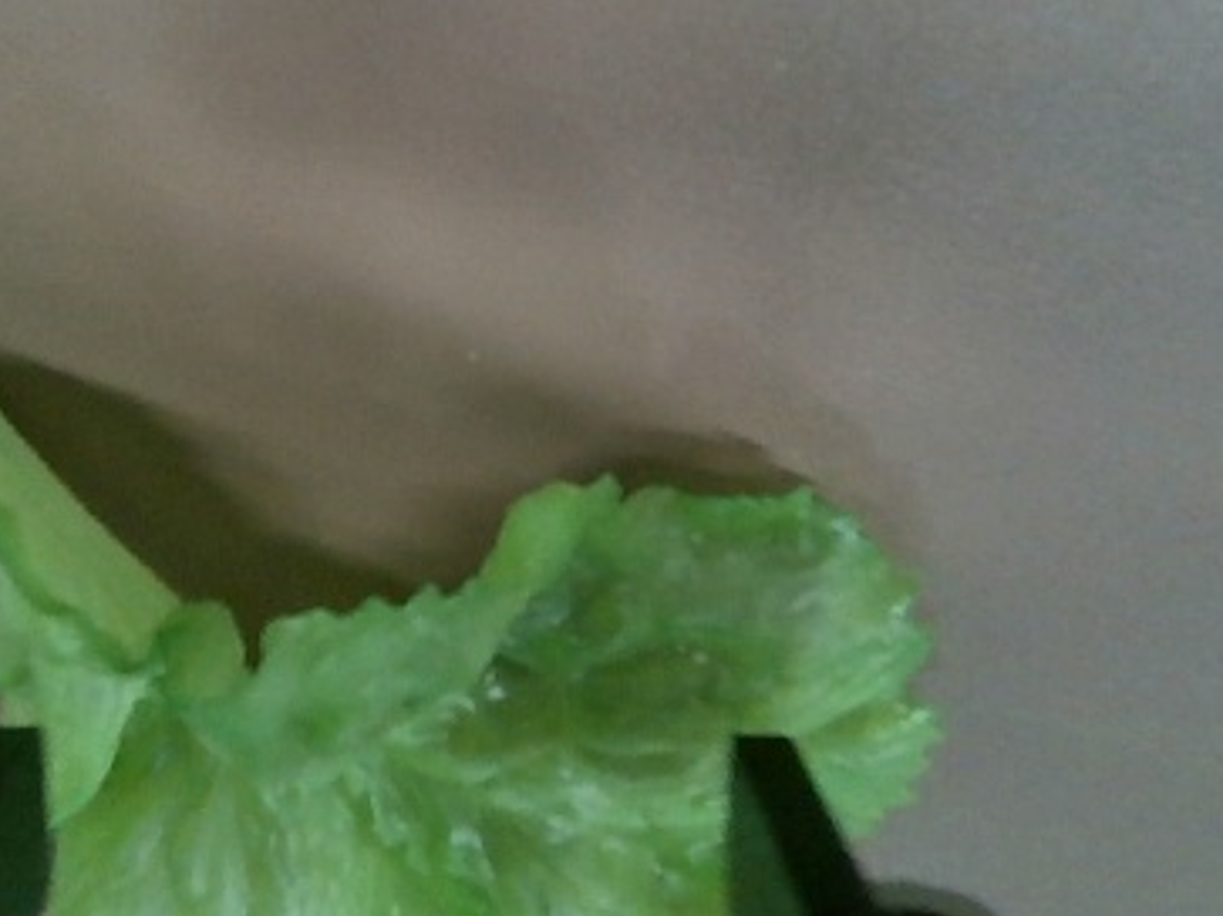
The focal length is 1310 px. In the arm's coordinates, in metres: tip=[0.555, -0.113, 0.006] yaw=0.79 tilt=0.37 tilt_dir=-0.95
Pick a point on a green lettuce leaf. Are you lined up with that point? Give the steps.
Green lettuce leaf: at (389, 833)
Where the gripper would land: (399, 767)
Offset right in the picture ≈ -0.001 m
Offset up in the picture ≈ -0.012 m
Picture right, in the arm's axes = (cos(yaw), sin(yaw)) = (cos(0.79), sin(0.79)) = (0.704, 0.710)
Picture up, in the arm's axes = (-sin(yaw), cos(yaw)) = (-0.710, 0.704)
Move = offset right × picture right + offset up × picture up = -0.001 × (0.704, 0.710) + (-0.012) × (-0.710, 0.704) = (0.008, -0.009) m
Goal = tip + move = (0.555, -0.113) + (0.008, -0.009) = (0.563, -0.122) m
Length of the move = √(0.008² + (-0.009)²) = 0.012 m
Lined up (within 0.02 m)? 0.012 < 0.02, so yes
